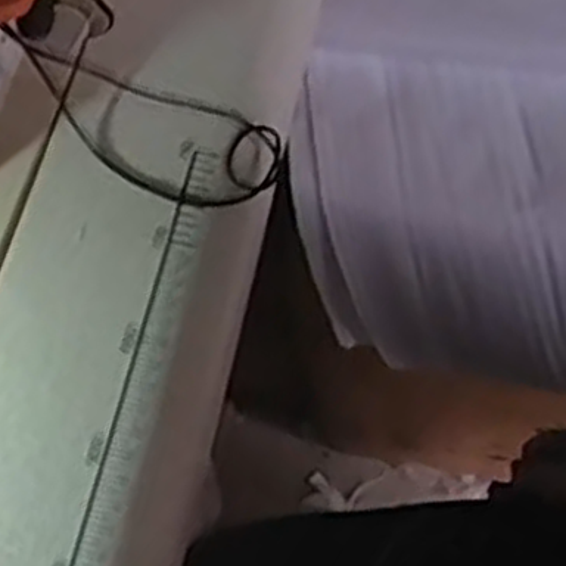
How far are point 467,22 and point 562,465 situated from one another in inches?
12.72

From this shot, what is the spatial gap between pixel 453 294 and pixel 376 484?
1.741 feet

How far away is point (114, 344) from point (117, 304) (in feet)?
0.06

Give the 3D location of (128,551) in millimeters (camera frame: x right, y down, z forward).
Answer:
(-61, 106, 427)

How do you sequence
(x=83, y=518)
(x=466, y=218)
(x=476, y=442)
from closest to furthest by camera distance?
(x=83, y=518)
(x=466, y=218)
(x=476, y=442)

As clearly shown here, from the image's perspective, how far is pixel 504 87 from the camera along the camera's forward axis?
0.76 meters

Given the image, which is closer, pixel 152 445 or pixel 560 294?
pixel 152 445

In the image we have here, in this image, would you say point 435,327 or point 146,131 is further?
point 435,327

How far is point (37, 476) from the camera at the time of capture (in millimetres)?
436

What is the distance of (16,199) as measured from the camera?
499mm

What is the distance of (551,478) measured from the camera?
68.1 cm

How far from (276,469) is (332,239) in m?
0.53

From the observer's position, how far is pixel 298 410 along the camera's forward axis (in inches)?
48.54

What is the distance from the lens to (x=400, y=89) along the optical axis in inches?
29.98

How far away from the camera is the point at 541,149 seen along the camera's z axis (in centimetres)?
73.5

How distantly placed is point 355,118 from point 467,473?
0.58m

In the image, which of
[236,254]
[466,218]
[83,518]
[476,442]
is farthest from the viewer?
[476,442]

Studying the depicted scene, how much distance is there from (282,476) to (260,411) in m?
0.08

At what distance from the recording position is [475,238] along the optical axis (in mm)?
722

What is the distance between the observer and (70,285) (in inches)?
18.92

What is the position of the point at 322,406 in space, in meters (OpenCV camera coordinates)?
(0.044, 0.138, 1.216)

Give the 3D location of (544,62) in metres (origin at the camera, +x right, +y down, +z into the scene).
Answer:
(0.189, -0.159, 0.759)

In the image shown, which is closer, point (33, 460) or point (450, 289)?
point (33, 460)
